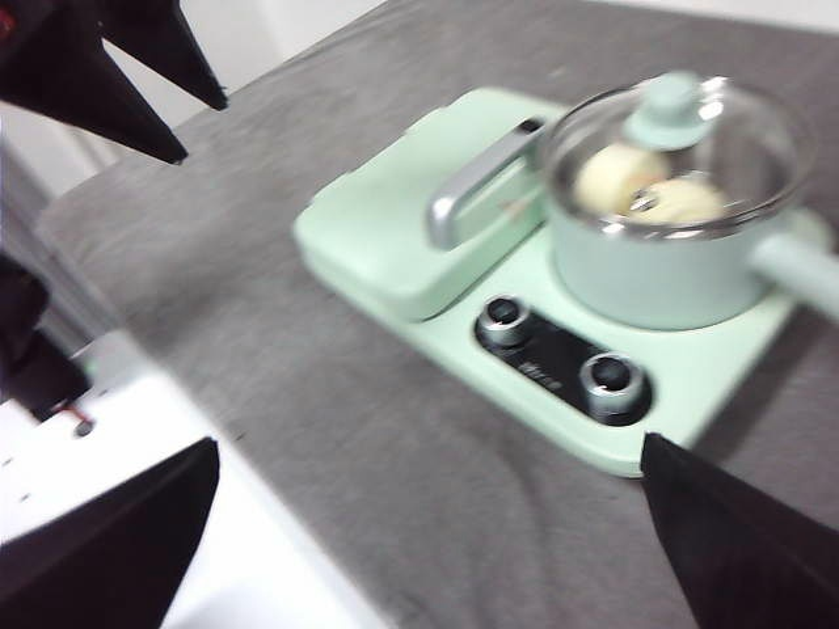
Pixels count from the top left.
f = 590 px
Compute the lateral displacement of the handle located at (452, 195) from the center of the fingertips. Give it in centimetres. 1.6 cm right, roughly.
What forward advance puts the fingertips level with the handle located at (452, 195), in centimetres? Approximately 32.5 cm.
